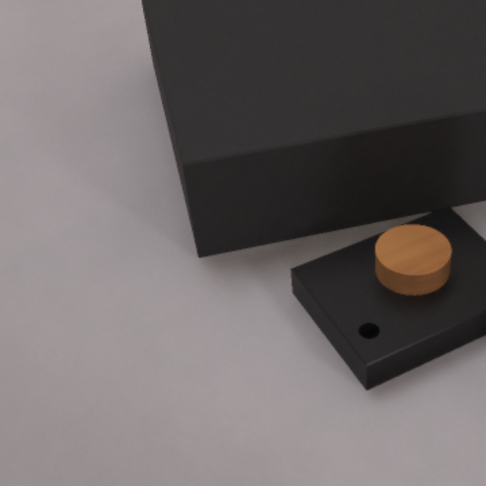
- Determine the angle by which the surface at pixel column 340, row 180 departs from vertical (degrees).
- about 0°
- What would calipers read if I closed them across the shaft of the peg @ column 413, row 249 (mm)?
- about 28 mm
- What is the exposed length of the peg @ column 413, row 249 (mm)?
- about 10 mm
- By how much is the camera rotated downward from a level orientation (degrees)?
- about 41°
